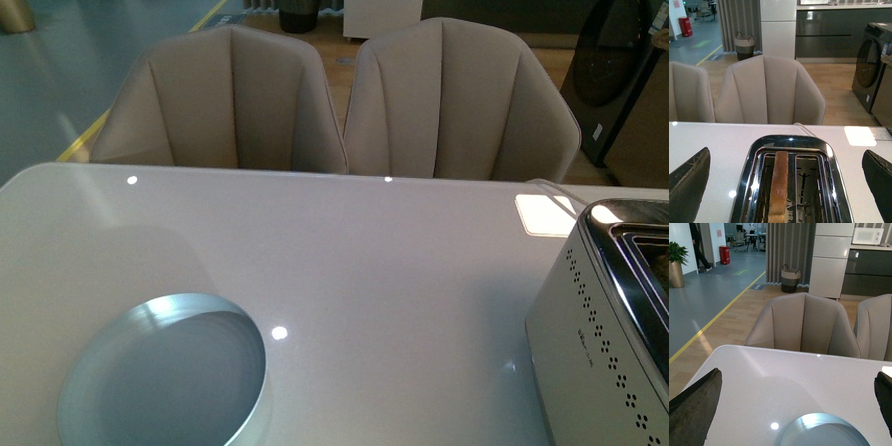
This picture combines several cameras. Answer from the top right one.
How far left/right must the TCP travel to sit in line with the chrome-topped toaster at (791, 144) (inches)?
Right 1.1 inches

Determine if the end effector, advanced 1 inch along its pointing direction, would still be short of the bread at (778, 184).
Yes

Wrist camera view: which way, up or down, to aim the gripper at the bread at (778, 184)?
Down

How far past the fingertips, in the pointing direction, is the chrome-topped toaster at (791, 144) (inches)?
7.0 inches

